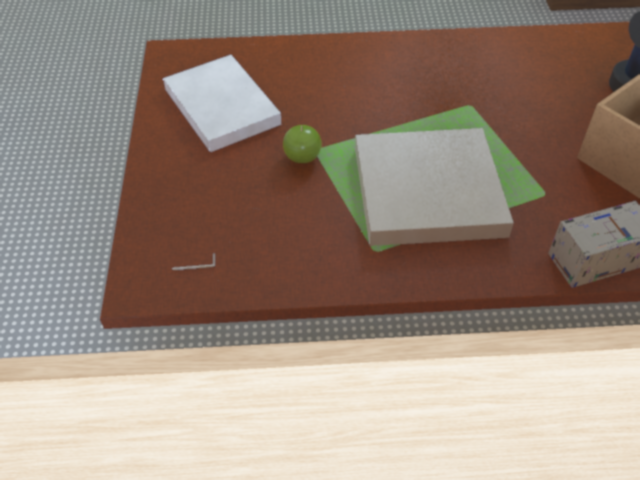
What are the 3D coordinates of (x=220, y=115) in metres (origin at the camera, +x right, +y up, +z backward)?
(-0.180, 0.225, -1.279)

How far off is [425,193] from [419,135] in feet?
0.452

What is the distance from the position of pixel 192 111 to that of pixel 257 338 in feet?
2.251

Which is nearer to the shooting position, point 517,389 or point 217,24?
point 517,389

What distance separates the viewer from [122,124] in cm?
228.5

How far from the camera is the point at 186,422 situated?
1.885 feet

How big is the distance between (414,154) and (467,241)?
18.1cm

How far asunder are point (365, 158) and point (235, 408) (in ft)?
2.306

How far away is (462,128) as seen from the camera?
1.293m

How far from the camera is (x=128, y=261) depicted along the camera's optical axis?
3.620 ft

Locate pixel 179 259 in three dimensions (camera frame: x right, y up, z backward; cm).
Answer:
(-22.0, -3.0, -110.5)

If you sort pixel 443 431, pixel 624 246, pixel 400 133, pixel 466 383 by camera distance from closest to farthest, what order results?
pixel 466 383 → pixel 443 431 → pixel 624 246 → pixel 400 133

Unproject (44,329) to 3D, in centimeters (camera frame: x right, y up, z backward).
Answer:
(-69.8, -22.7, -179.2)

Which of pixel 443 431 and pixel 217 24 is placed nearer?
pixel 443 431

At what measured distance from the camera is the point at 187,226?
3.767 ft

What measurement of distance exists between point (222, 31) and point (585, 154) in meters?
1.724

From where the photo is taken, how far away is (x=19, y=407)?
1.768 feet

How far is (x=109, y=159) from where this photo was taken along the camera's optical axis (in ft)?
7.160

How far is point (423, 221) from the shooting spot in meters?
1.102

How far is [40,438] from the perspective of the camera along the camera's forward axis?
58.2cm

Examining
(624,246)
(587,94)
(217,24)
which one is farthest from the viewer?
(217,24)

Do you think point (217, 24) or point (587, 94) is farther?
point (217, 24)

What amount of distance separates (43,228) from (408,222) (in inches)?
50.86
